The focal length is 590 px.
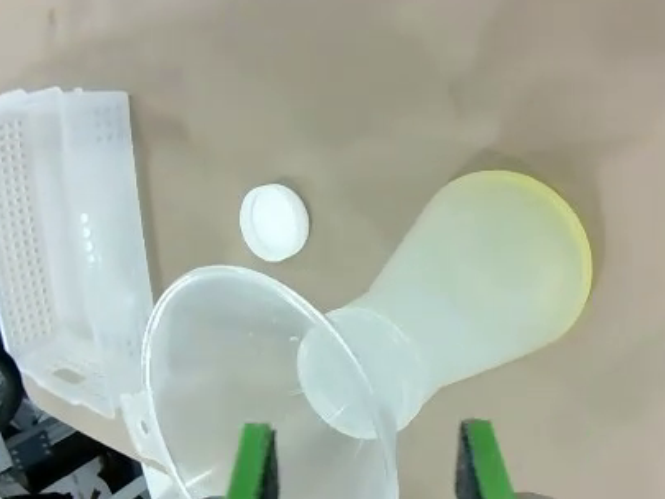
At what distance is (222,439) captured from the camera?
19.5 cm

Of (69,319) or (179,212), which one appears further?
(69,319)

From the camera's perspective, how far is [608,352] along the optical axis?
30.8cm

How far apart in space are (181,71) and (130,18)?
80 mm

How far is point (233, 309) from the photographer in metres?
0.177

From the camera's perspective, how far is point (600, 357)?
0.311 m

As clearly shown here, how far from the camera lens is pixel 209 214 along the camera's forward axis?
456 millimetres

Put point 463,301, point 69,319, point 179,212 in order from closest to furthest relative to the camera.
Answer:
point 463,301, point 179,212, point 69,319

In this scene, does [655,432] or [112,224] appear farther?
[112,224]

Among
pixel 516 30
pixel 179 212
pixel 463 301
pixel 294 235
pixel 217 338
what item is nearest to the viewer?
pixel 217 338

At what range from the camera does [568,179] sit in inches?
11.82

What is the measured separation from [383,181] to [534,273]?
0.129 m

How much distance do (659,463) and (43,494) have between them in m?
2.602

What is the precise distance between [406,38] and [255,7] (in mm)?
117

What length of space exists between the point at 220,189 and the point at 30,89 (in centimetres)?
30.2

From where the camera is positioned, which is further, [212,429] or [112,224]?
[112,224]

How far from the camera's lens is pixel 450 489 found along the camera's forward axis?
1.290ft

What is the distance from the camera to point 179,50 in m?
0.432

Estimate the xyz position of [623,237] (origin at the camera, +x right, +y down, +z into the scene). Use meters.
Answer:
(0.154, -0.009, 0.290)

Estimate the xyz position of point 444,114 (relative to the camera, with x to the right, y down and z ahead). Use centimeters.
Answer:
(6.3, -7.8, 33.1)

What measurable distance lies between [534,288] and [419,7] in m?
0.174

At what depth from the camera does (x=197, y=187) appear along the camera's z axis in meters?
0.457

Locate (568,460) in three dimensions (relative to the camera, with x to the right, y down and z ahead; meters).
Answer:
(0.149, 0.131, 0.336)
